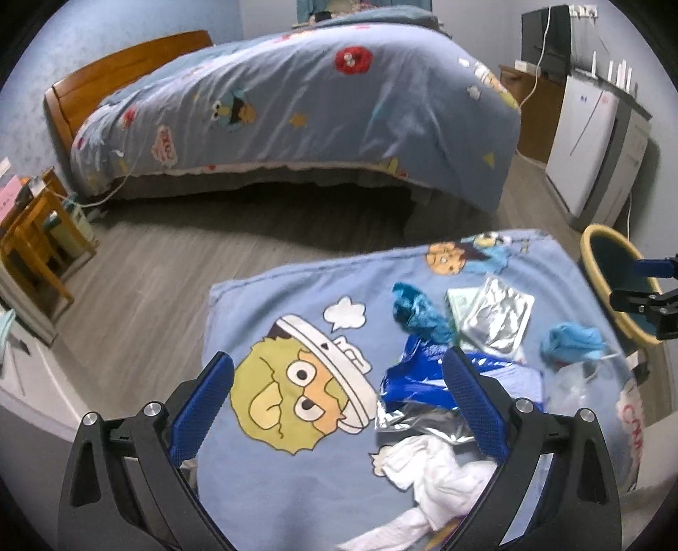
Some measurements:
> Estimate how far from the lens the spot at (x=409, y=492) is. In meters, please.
0.161 meters.
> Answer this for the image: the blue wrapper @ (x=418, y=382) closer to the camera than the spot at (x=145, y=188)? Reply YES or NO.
YES.
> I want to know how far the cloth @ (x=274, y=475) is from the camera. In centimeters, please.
17.6 centimeters.
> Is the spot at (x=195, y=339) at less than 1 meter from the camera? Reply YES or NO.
YES.
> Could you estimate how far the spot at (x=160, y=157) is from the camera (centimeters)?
66.1 centimeters.
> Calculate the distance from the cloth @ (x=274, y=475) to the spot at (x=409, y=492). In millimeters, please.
118 millimeters.
